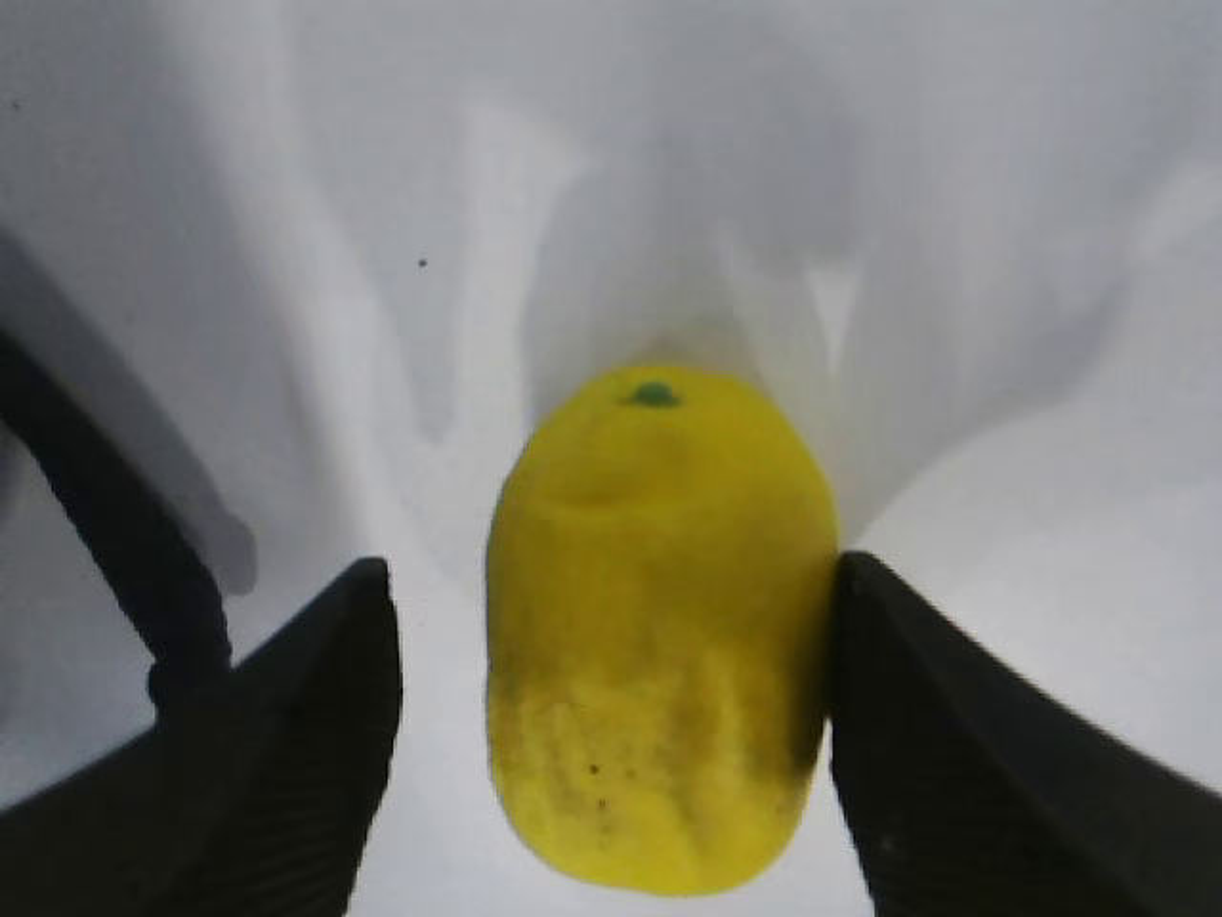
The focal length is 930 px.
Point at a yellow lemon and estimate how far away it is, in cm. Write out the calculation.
Position in the image: (663, 535)
Edges: (489, 630), (827, 630)
Size in pixels = 827 - 489 = 338 px
Physical size ≈ 4.2 cm
Depth = focal length × physical size / size in pixels = 930 × 4.2 / 338 = 11.6 cm
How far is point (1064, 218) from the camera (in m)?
0.118
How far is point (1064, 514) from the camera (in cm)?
13.2
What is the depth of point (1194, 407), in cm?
12.2
